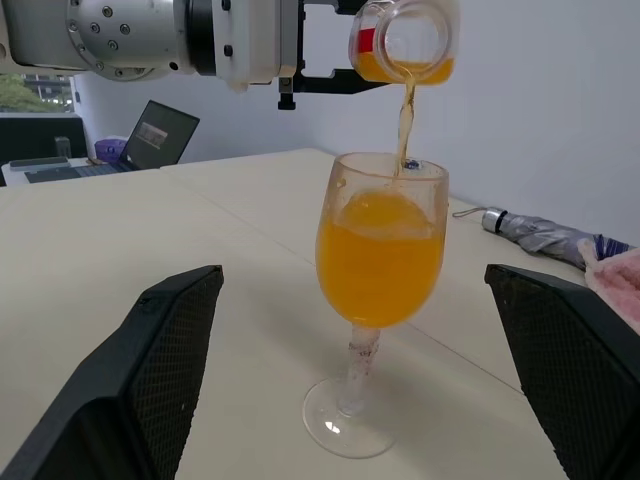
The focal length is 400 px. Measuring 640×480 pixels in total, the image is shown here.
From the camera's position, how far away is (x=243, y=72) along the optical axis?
0.205m

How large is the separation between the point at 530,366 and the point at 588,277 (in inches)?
18.57

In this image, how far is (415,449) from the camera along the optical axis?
248mm

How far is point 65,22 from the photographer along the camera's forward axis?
0.237 metres

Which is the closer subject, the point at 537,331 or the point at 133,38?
the point at 537,331

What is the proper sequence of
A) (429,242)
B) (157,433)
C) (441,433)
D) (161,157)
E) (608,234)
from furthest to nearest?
(161,157) → (608,234) → (441,433) → (429,242) → (157,433)

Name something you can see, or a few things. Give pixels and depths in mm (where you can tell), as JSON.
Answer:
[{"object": "orange drink", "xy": [405, 119]}, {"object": "folded grey umbrella", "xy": [540, 237], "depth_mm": 531}]

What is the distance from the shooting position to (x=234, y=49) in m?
0.204

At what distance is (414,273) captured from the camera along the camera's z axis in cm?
20.2

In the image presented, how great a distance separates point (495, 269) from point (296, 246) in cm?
40.1

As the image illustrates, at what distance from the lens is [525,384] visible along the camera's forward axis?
3.33 inches

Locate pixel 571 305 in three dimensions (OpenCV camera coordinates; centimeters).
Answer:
(4.7, 1.2, 7.1)

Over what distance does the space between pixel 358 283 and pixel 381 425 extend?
0.121m

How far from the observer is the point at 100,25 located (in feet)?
0.777

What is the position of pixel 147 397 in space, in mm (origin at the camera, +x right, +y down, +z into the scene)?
(-27, 25, 62)

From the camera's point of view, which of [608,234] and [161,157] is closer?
[608,234]

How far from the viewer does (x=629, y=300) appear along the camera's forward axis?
41.6cm
